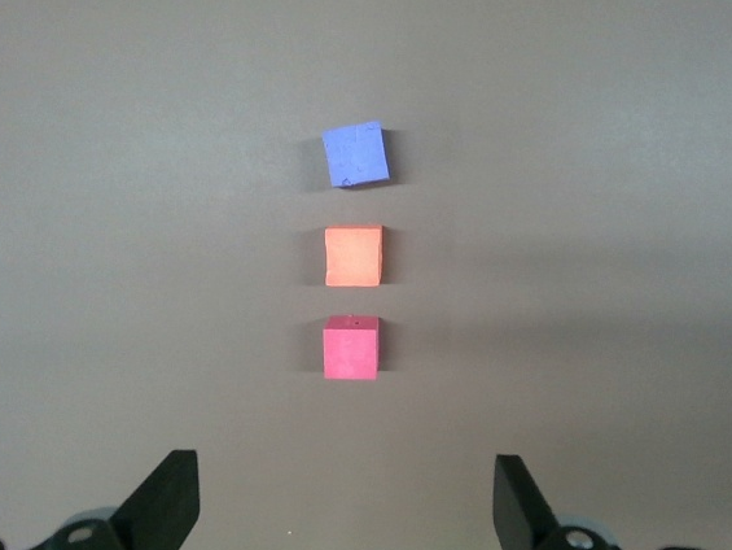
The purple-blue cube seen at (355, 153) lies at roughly 53 centimeters from the camera.
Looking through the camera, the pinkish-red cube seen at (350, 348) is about 56 centimeters away.
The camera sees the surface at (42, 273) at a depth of 63 centimeters.
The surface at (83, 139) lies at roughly 60 centimeters from the camera.
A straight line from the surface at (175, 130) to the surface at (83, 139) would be 11 centimeters long.
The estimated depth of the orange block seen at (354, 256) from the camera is 55 centimeters.
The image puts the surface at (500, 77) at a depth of 57 centimeters.
